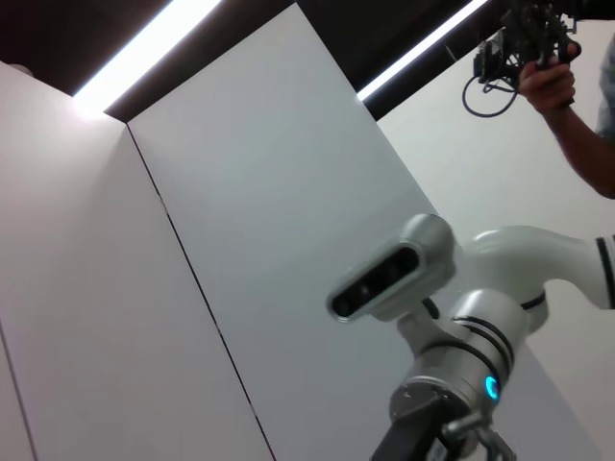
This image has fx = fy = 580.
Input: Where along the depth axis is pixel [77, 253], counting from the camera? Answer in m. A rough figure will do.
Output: About 0.79 m
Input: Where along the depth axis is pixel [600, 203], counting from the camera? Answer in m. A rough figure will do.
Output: About 2.35 m
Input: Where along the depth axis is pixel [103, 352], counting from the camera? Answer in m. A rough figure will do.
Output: About 0.72 m
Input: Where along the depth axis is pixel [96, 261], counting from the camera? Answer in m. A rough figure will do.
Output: About 0.82 m
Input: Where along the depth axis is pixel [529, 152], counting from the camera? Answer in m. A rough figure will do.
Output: About 2.67 m
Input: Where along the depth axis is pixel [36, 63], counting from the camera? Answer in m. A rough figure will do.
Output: About 3.50 m
